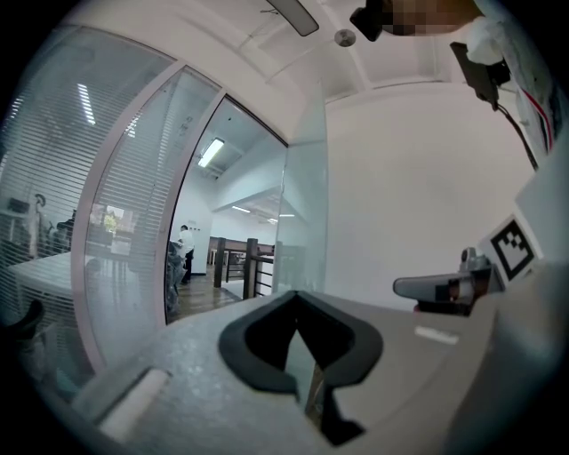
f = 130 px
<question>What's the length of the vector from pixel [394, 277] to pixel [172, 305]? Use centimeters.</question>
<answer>235.5 centimeters or so.</answer>
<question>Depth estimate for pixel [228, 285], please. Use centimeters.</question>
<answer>284.8 centimeters.</answer>
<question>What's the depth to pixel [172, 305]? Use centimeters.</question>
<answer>About 121.4 centimeters from the camera.</answer>
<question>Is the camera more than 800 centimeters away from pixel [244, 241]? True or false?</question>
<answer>False</answer>
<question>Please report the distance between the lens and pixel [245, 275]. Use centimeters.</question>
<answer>The camera is 206.3 centimeters from pixel [245, 275].</answer>
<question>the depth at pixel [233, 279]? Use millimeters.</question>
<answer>Maybe 3436 millimeters.</answer>
